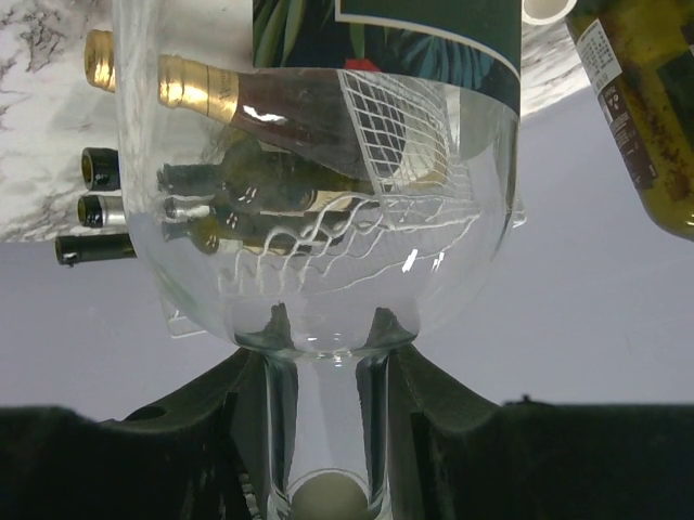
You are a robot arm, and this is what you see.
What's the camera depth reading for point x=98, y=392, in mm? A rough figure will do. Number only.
534
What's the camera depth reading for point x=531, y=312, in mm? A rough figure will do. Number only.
596
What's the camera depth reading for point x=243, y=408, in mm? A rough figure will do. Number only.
68
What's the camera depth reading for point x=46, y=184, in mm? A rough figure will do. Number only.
377
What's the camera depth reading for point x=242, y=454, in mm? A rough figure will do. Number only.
67
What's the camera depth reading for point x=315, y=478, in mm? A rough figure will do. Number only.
105
